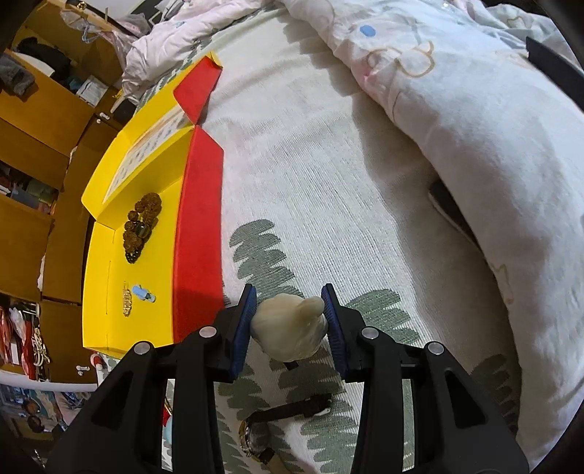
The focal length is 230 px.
### In three-dimensional space, how far apart are the point at [222, 249] and the point at [120, 244], in inches? No need to be exact.
11

### Which of the point at [120, 244] and the point at [266, 238] is at the greater distance from the camera?
point at [120, 244]

### What is the depth value of the point at [214, 313], in inches? No need to be exact.
7

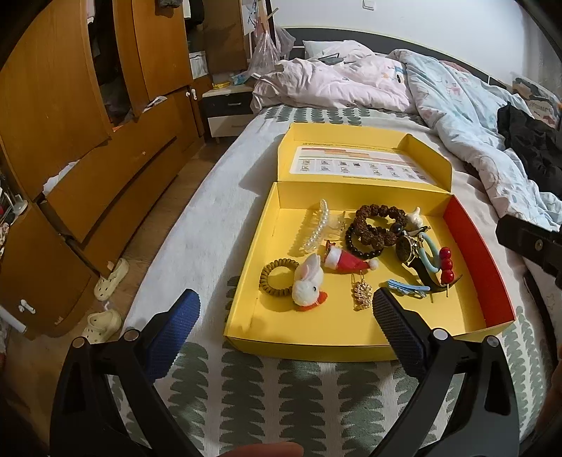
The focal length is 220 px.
### In three-dimensional space, how far apart are the point at [224, 315] and the point at [261, 81], in inches? No need to be exact.
37

### Which of the point at [385, 304] and the point at [224, 315] is at the greater distance from the camera?
point at [224, 315]

### What is the depth value of the point at [110, 203], in inches? No need to be exact.
26

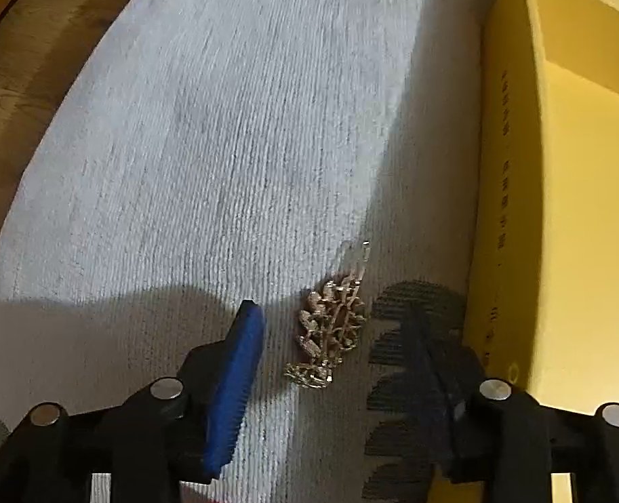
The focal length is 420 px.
### In three-dimensional space, how far apart are the point at [516, 272] and the point at [220, 385], in inches? No need to be exact.
3

### Which of the point at [516, 272] and the point at [147, 257] is at the greater distance from the camera?
point at [147, 257]

### What is the depth value of the point at [358, 95], in inches? No need to be exact.
6

